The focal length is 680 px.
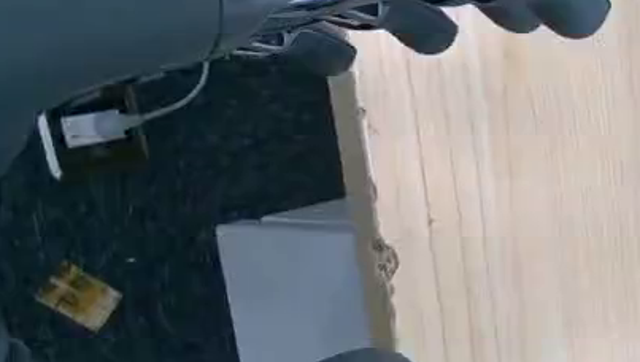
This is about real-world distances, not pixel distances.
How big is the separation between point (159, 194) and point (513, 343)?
731mm

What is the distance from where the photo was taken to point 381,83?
0.233 metres

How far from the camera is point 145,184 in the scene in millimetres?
926

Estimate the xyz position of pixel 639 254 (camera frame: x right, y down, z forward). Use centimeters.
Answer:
(15.3, 3.6, 30.7)

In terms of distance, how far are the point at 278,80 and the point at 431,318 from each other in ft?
2.678

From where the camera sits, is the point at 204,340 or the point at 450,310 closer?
the point at 450,310

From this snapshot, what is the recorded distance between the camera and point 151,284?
3.057ft

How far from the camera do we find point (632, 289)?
0.305 meters

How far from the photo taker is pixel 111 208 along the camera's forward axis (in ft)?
2.973

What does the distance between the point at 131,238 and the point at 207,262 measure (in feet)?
0.354

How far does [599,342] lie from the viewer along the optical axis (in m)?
0.291

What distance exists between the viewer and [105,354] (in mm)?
903

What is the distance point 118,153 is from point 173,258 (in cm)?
15.4

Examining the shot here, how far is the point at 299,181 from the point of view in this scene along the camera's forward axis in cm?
104.5

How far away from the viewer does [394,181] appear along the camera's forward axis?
0.235m

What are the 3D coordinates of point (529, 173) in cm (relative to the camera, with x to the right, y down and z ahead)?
(8.6, -0.3, 27.0)

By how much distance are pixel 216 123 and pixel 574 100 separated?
735 millimetres

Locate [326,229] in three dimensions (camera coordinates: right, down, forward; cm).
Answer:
(0.4, 2.1, 29.2)

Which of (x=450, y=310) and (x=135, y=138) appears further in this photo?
(x=135, y=138)

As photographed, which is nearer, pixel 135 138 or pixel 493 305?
pixel 493 305

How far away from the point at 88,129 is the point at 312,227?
654mm
